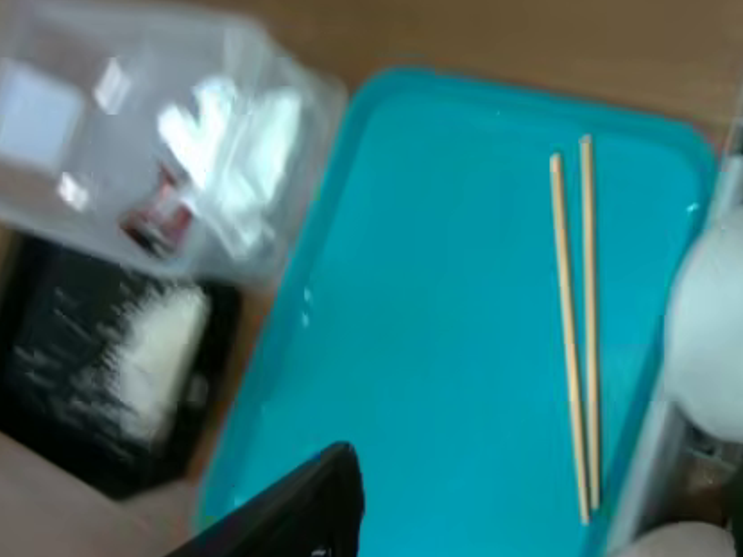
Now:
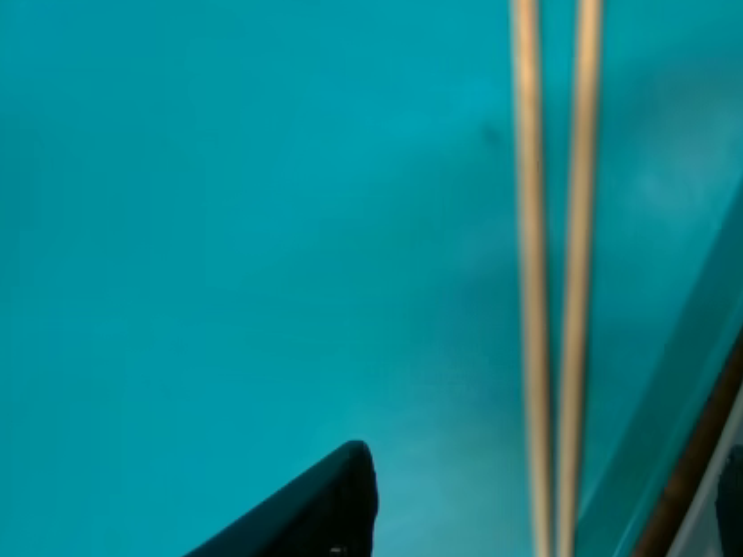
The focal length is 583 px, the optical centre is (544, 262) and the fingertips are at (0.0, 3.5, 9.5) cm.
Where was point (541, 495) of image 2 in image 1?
[581, 465]
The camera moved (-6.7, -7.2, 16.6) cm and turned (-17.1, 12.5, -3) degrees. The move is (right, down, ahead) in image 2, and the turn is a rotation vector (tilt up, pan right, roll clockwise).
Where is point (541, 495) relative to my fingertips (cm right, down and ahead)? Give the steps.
Same point in image 1: (581, 465)
Lens distortion: small
With the camera's turn undone = (581, 465) rotated by (17.1, -12.5, 3) degrees = (448, 282)
Shift in y = 282 − 495 = -213 px
Pixels from centre = 282 − 262 = 20 px
Depth = (focal length × move down − pixels from centre × move ahead) / shift = (583 × (-7.2) − 20 × 16.6) / (-213) = (-4197.6 − 332) / (-213) = -4529.6 / (-213) = 21.3 cm
Right of the camera = (x − centre x) × depth / focal length = (541 − 544) × 21.3 / 583 = -0.1 cm
Down from the camera = (y − centre y) × depth / focal length = (495 − 262) × 21.3 / 583 = 8.5 cm
Offset = (right, down, depth) − fingertips = (-0.1, 8.5, 21.3) − (0.0, 3.5, 9.5) = (-0.1, 5.0, 11.8) cm
Between the fingers? no
